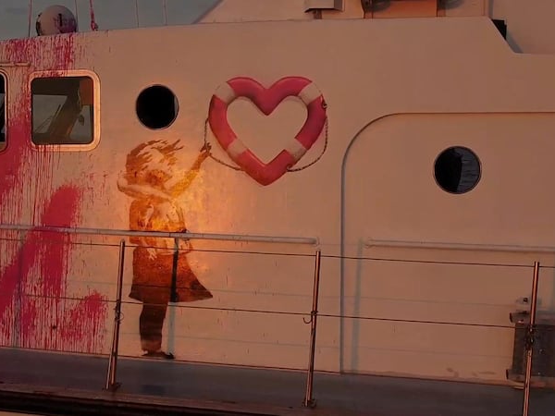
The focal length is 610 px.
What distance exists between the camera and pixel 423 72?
3.71m

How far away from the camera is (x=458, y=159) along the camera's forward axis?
12.4ft

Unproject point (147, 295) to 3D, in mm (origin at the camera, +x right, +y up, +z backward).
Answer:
(-842, -566, -3953)

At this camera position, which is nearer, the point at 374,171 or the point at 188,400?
the point at 188,400

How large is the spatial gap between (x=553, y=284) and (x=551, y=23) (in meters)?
1.68

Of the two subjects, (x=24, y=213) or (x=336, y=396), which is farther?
(x=24, y=213)

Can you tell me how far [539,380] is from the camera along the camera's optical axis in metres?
3.48

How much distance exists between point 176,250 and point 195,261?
0.48ft

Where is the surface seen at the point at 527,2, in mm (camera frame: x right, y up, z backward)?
(1626, 1338, -3990)

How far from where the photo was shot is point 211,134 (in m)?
3.90

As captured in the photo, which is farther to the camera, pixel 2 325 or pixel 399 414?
pixel 2 325

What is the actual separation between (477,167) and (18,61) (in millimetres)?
3063

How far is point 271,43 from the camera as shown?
3.84 m

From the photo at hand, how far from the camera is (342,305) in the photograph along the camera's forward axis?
379cm

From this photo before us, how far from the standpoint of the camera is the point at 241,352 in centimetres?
386

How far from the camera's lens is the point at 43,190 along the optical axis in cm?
405

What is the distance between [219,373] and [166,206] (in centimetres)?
110

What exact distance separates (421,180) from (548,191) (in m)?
0.75

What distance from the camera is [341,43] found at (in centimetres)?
378

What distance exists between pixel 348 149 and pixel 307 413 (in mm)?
1589

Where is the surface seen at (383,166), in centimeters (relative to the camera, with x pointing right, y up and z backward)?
(65, 25, -378)
